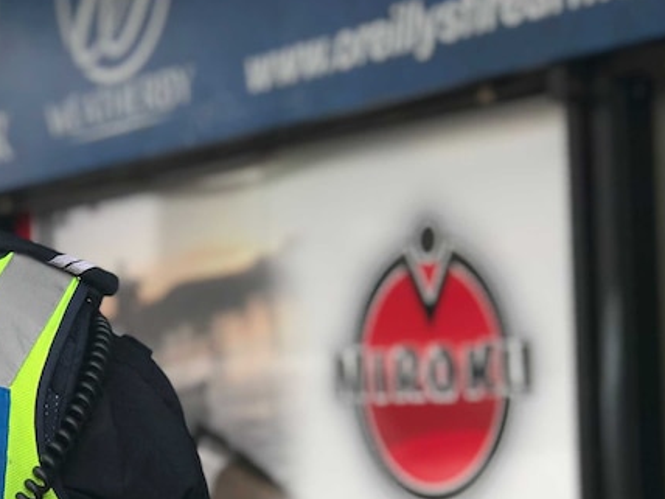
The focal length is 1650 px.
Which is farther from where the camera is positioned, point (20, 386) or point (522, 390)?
point (522, 390)

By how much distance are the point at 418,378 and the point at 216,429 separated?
0.89 m

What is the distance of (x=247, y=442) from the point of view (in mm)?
4747

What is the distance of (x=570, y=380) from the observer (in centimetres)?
382

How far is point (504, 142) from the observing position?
4.01 metres

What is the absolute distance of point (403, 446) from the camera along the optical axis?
4255mm

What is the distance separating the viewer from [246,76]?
15.0 ft

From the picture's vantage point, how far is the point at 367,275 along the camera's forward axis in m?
4.38

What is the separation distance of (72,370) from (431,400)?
2.56m

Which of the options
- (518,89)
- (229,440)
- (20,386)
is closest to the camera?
(20,386)

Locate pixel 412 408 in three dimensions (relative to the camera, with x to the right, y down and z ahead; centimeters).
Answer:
(20, 40, 422)

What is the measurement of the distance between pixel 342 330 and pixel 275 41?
0.80m

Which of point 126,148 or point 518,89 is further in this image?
point 126,148

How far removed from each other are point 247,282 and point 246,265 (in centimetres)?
5

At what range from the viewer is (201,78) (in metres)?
4.76

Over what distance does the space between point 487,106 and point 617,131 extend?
0.40m

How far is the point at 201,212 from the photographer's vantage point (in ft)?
16.2

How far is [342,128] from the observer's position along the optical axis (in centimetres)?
442

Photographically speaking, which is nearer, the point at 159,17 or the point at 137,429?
the point at 137,429

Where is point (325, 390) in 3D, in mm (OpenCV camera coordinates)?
(-19, 384, 4487)

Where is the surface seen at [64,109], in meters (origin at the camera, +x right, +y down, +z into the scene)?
(-0.86, -0.45, 5.31)

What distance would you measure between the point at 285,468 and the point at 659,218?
1379mm

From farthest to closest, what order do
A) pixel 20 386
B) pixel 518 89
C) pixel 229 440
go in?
pixel 229 440, pixel 518 89, pixel 20 386
